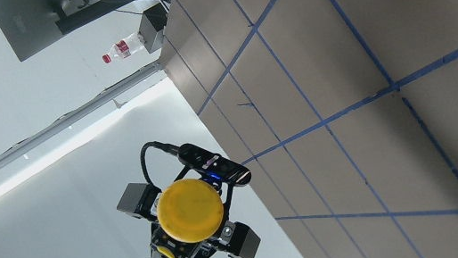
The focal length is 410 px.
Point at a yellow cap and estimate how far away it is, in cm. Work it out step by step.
Location: (190, 206)
Opposite edges: (167, 188), (213, 233)
Span in pixels = sqrt((213 - 167)**2 + (233 - 188)**2) = 64 px
Physical span ~ 4.5 cm
Depth = focal length * physical span / span in pixels = 410 * 4.5 / 64 = 28.8 cm
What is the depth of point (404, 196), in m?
0.790
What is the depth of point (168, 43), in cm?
130.7
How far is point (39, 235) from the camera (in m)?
2.300
